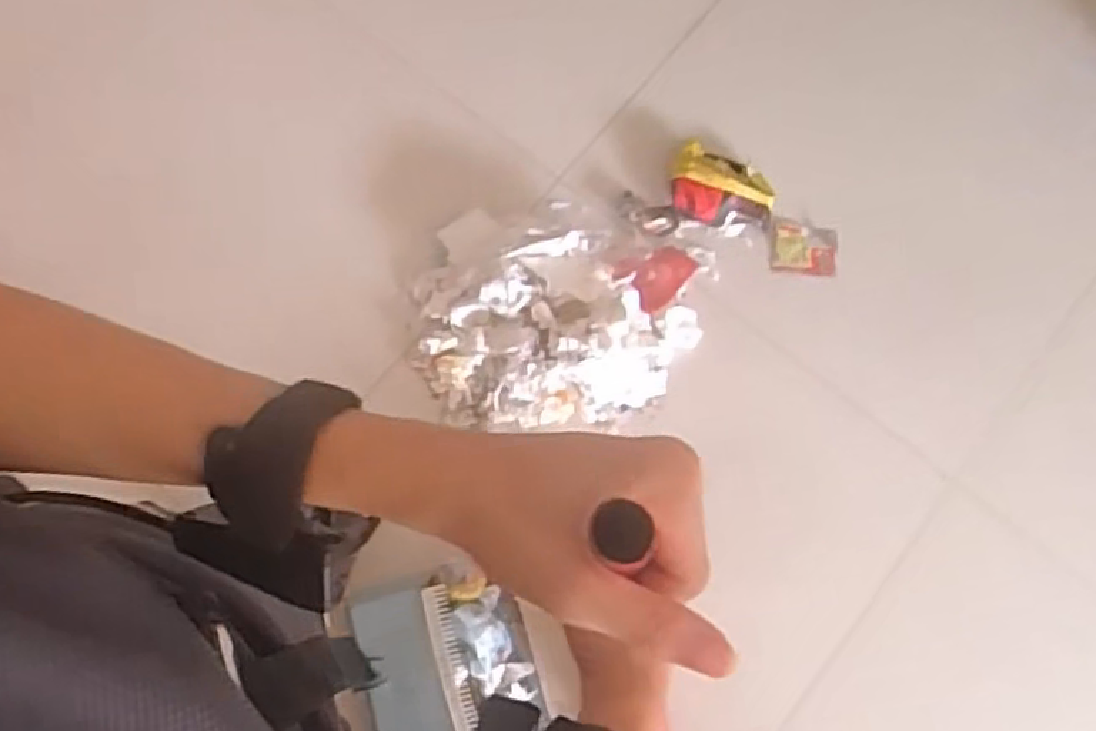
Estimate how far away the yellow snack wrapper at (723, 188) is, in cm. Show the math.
Edge pixels: (670, 195), (776, 195)
Actual span ≈ 17.6 cm
Span in the image = 776 - 670 = 106 px
Focal length ≈ 980 px
Depth = focal length * actual span / span in the image = 980 * 17.6 / 106 = 162.7 cm
